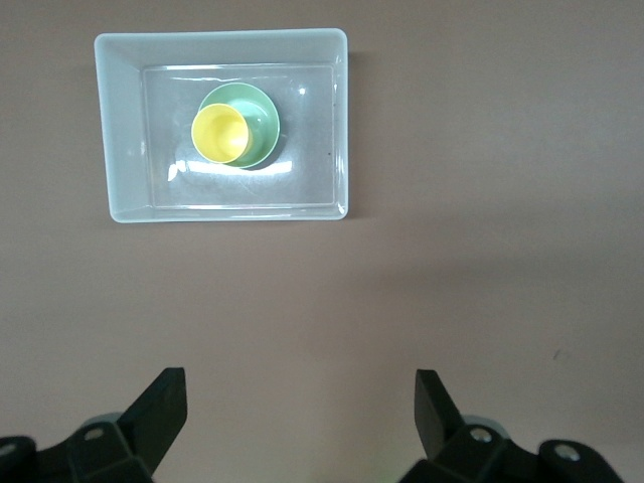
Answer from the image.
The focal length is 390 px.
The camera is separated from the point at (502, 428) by 67.0 cm.
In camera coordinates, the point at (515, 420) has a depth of 66.8 cm.
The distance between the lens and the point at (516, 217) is 61.9 cm.
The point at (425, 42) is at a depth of 58.2 cm.
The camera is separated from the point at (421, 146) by 60.4 cm.
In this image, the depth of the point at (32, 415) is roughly 66.8 cm.
